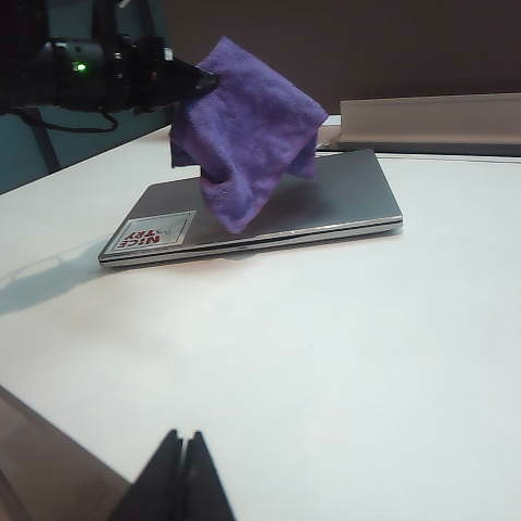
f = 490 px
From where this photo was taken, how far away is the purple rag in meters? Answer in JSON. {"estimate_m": 0.499}
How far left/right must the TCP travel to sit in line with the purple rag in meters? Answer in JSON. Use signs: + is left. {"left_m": -0.017}
